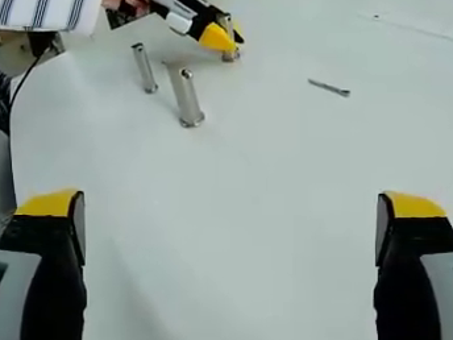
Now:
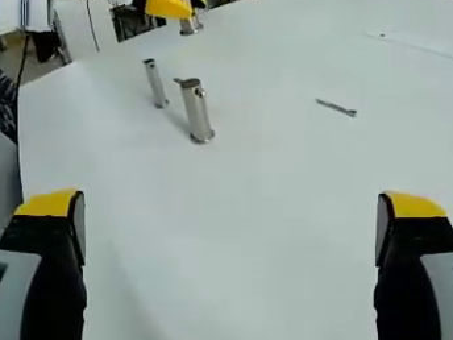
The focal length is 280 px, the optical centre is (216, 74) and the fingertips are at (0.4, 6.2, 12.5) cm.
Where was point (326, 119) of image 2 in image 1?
[320, 103]
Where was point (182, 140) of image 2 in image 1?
[173, 125]
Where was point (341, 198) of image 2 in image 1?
[336, 184]
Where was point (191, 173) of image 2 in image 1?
[184, 160]
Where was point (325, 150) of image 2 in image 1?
[319, 134]
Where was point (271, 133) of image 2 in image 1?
[263, 116]
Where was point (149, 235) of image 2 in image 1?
[142, 224]
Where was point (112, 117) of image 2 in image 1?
[103, 104]
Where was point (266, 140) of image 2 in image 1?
[258, 123]
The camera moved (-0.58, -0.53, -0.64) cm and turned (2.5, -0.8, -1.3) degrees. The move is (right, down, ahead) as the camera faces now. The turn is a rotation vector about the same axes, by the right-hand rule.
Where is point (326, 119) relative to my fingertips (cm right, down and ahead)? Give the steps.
Same point in image 1: (320, 103)
Lens distortion: small
Without the rotation = (320, 103) rotated by (-2.5, 0.8, 1.3) degrees = (324, 118)
Shift in x = 324 - 326 = -2 px, too small to triangulate
Depth ≈ 27.5 cm
Right of the camera ≈ 11.5 cm
Down from the camera ≈ 4.8 cm
Offset = (right, down, depth) - fingertips = (11.5, 4.8, 27.5) - (0.4, 6.2, 12.5) = (11.1, -1.4, 15.0) cm
Between the fingers? no
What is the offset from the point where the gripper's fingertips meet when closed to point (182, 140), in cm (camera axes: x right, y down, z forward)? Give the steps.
Same point in image 1: (173, 125)
Lens distortion: small
Without the rotation = (173, 125) rotated by (-2.5, 0.8, 1.3) degrees = (175, 137)
Shift in x = 175 - 182 = -7 px, too small to triangulate
Depth ≈ 28.5 cm
Right of the camera ≈ -3.6 cm
Down from the camera ≈ 6.9 cm
Offset = (right, down, depth) - fingertips = (-3.6, 6.9, 28.5) - (0.4, 6.2, 12.5) = (-4.0, 0.7, 16.0) cm
Between the fingers? no
